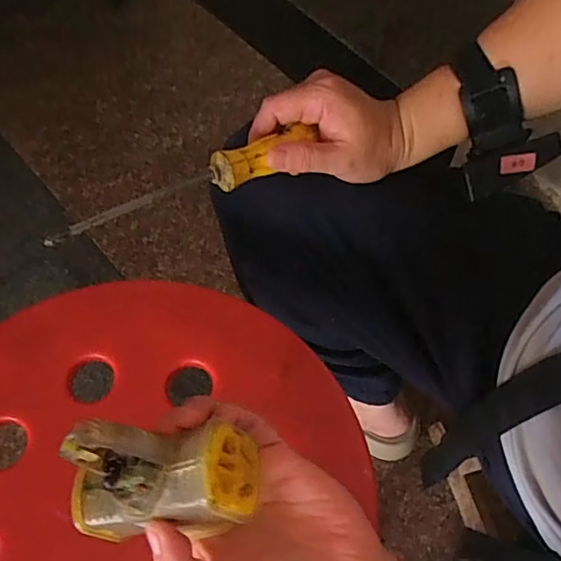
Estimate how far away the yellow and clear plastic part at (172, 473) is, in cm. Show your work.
Edge pixels: (61, 456), (259, 454)
Actual span parallel to the image plane ≈ 8.5 cm
Span in the image = sqrt((259 - 61)^2 + (456 - 454)^2) = 198 px
Focal length ≈ 540 px
Distance from the camera = focal length * actual span / span in the image = 540 * 8.5 / 198 = 23.2 cm
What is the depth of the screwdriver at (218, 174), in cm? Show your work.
Edge pixels: (70, 225), (318, 138)
Actual span parallel to the image plane ≈ 17.0 cm
Span in the image = sqrt((318 - 70)^2 + (225 - 138)^2) = 263 px
Distance from the camera = focal length * actual span / span in the image = 540 * 17.0 / 263 = 34.9 cm
